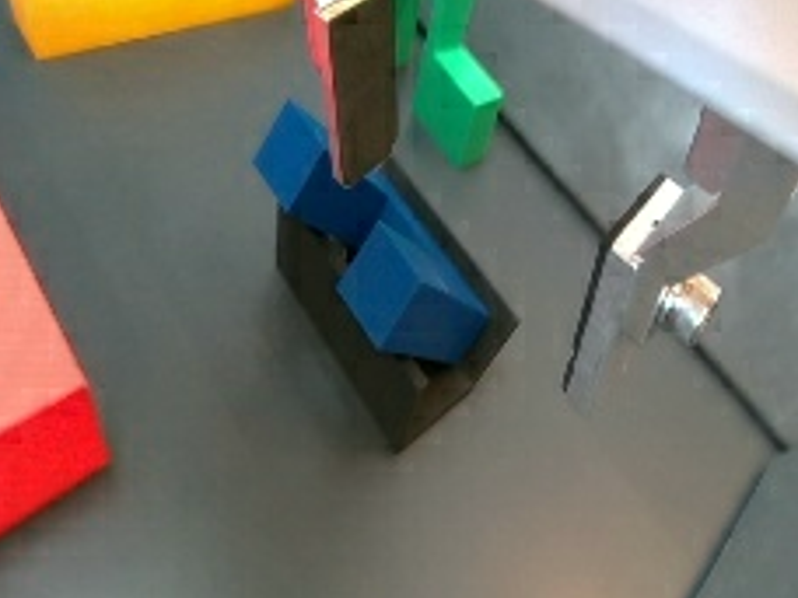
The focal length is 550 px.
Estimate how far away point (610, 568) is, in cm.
30.0
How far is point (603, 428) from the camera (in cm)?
34.5
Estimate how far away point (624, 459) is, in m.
0.338
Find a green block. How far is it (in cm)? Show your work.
Pixel: (456, 99)
Endpoints: (427, 124), (490, 80)
Size in the image = √((490 - 427)² + (124 - 80)²) = 77 px
True size ≈ 5.5 cm
Distance = focal length × true size / size in the image = 550 × 5.5 / 77 = 39.3 cm
